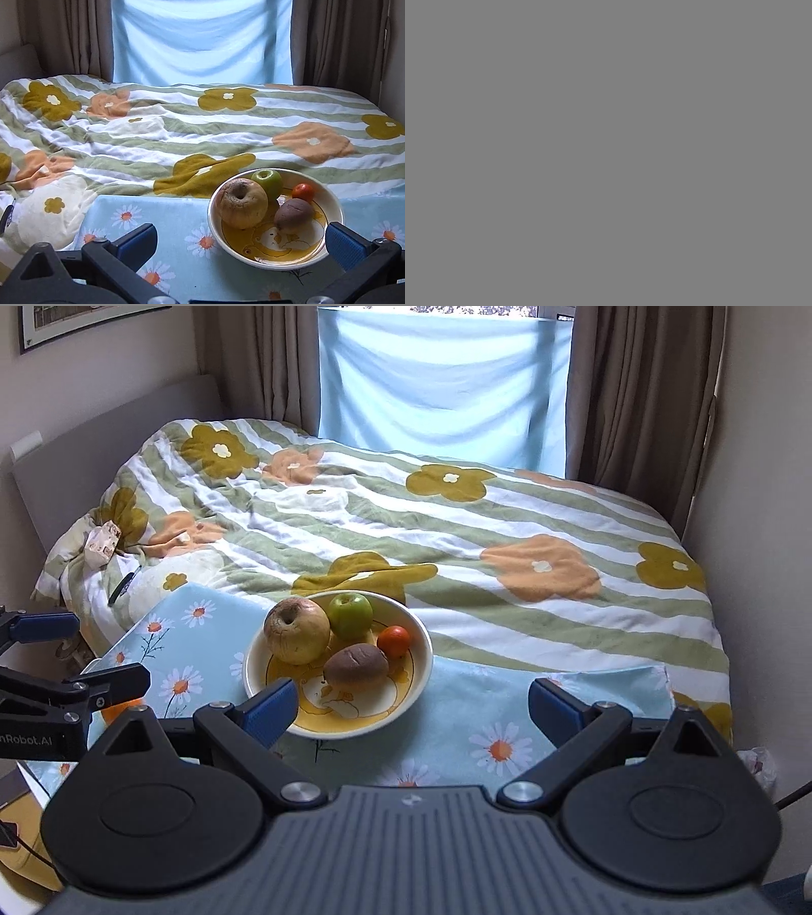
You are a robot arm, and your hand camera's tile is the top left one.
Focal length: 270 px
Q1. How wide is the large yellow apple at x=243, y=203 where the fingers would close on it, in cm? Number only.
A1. 6.5

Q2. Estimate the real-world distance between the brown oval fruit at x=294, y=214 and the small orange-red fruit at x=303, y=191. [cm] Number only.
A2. 5.8

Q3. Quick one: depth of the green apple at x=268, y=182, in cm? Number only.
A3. 41.1

